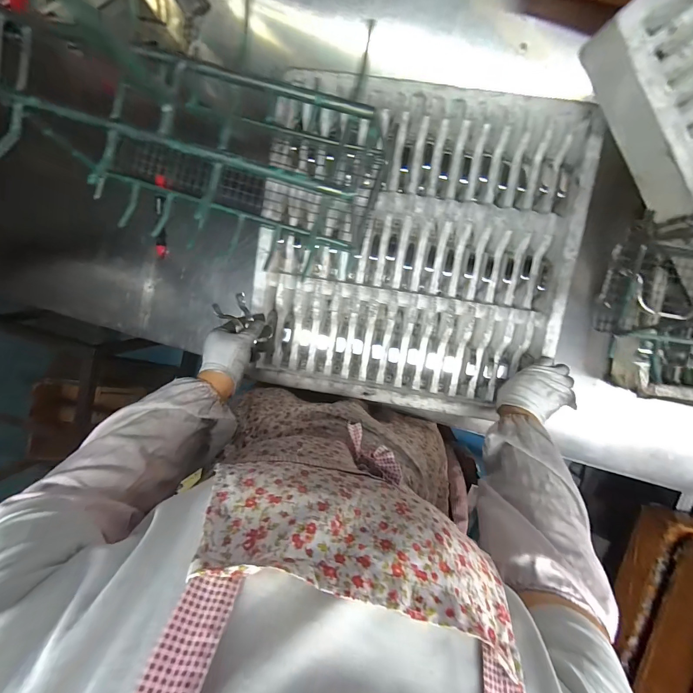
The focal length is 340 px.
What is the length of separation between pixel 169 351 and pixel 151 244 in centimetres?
45.2

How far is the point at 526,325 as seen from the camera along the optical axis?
23.19 inches

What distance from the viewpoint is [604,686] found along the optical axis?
0.219 meters

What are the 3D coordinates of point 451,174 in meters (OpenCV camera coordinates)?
(0.183, -0.301, 0.598)

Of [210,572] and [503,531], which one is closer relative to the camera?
[210,572]

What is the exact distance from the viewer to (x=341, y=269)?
2.063ft

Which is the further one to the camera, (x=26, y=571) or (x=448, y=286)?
(x=448, y=286)

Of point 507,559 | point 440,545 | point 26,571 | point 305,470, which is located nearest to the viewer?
point 26,571

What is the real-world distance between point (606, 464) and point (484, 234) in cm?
52.0

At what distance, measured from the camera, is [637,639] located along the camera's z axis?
2.102 ft

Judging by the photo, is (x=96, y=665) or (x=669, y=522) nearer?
(x=96, y=665)

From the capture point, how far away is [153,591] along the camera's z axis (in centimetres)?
17.1

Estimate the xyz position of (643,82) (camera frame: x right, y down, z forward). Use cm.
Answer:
(37.0, -32.8, 42.6)

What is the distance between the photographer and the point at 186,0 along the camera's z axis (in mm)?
621

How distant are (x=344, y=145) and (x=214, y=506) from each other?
1.957ft

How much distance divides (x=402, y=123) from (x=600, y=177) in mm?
397

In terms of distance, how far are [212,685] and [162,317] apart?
0.701 metres

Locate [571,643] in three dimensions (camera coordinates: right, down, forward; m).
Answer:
(0.159, 0.210, 0.242)

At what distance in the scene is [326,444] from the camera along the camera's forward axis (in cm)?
38.9

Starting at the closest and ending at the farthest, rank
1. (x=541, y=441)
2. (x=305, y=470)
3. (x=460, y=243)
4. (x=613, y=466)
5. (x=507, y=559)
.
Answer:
1. (x=305, y=470)
2. (x=507, y=559)
3. (x=541, y=441)
4. (x=460, y=243)
5. (x=613, y=466)

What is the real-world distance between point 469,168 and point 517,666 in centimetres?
65.1

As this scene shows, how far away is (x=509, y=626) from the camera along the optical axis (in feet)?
0.700

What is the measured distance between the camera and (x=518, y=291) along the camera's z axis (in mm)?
620
